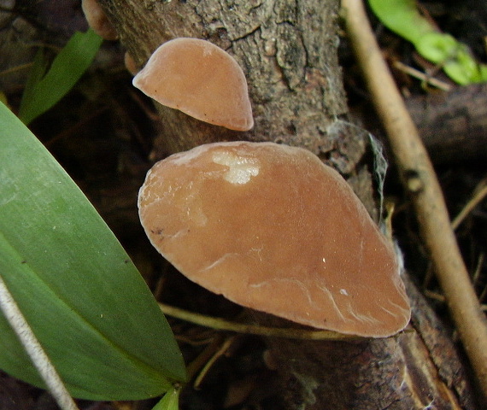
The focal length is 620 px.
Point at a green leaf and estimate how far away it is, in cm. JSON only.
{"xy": [57, 74], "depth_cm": 16.3}
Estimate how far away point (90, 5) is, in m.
0.144
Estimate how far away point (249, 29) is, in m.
0.135
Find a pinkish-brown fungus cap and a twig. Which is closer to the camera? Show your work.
Pinkish-brown fungus cap: pixel (274, 237), depth ≈ 11.5 cm
Twig: pixel (253, 327), depth ≈ 14.0 cm
Comparison: 11.5 < 14.0
Closer: pinkish-brown fungus cap
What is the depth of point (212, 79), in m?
0.123
